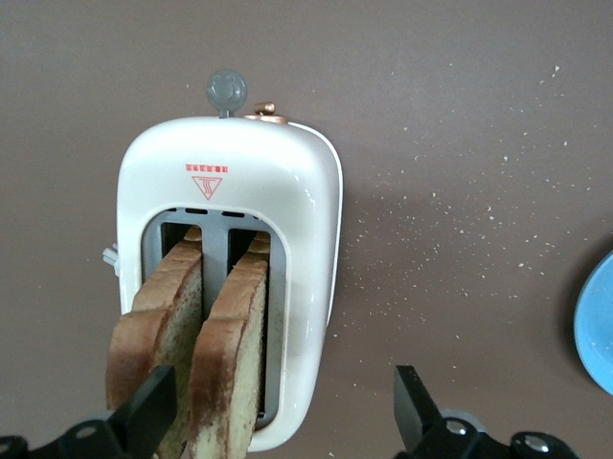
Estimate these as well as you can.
**Question:** Should the gripper move down or up in the image if it needs to close in on the toaster located at x=231, y=176?
**Answer:** Up.

**Question:** answer left or right: which way must the blue plate located at x=595, y=305 move to be horizontally centred in the image?
**Answer:** Left.

**Question:** Can you tell me which way the gripper should slide sideways to avoid the bread located at x=226, y=363?
**Answer:** Right.

**Question:** Which direction, right or left, gets the toaster located at x=231, y=176 over to the blue plate located at x=595, y=305?
**Answer:** Right.

**Question:** So to get the blue plate located at x=595, y=305 to the toaster located at x=231, y=176, are we moving it closer to the camera or farther from the camera?
**Answer:** Closer.

